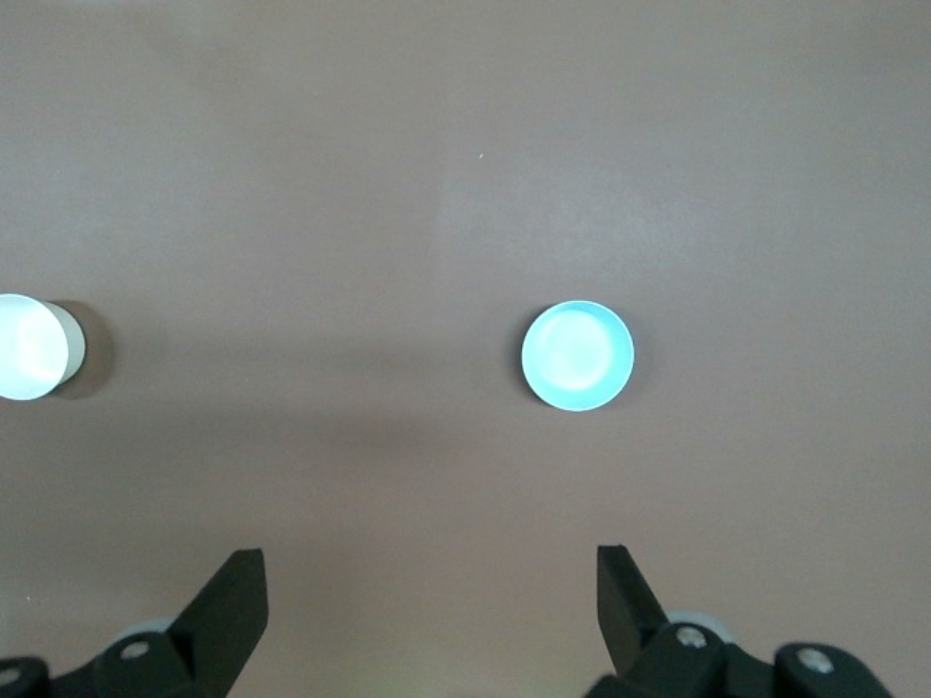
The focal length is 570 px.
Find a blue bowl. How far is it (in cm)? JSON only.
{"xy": [576, 355], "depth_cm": 62.6}
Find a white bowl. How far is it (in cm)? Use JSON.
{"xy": [40, 335], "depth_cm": 61.1}
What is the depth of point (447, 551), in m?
0.671
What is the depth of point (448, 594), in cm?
67.8
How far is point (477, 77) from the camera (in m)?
0.603
